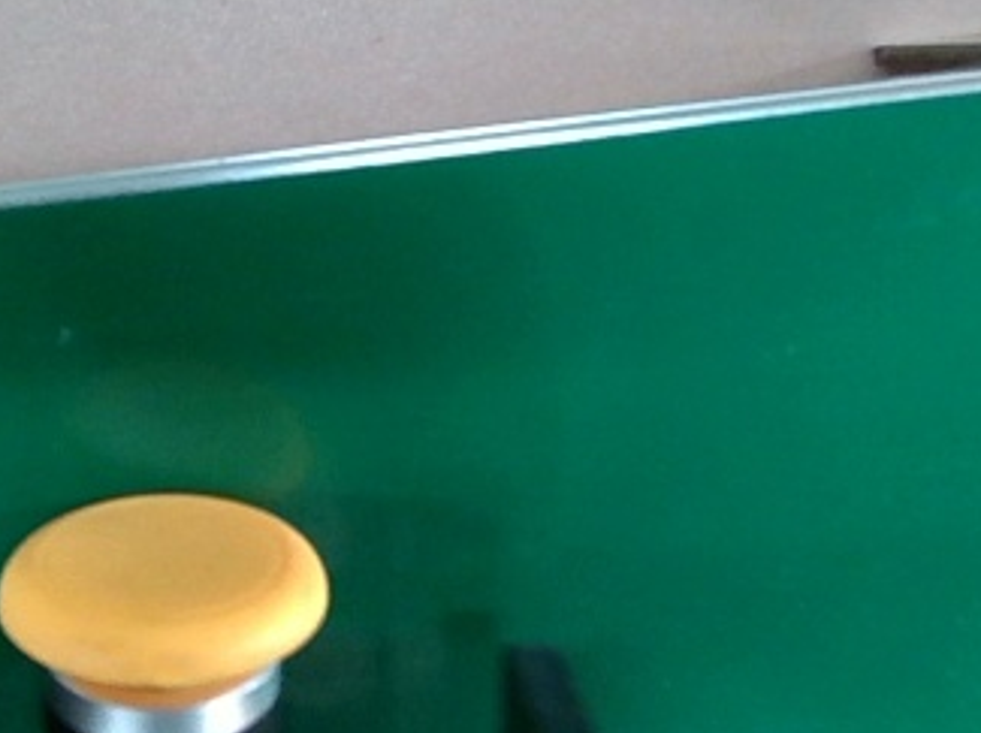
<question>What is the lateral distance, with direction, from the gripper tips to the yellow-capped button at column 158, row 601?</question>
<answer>Left by 0.008 metres.</answer>
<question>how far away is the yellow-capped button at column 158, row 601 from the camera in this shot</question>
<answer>About 0.128 metres.</answer>
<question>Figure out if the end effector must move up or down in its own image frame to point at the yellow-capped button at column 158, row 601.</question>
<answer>Up.</answer>
